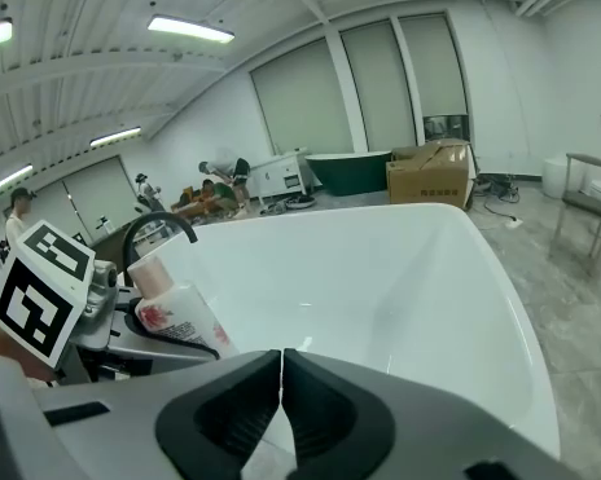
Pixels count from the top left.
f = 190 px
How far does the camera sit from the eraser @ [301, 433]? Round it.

not in the image

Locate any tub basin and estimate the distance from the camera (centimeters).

[390, 291], 77 cm

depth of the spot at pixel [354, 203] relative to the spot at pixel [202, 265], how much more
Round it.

approx. 138 cm

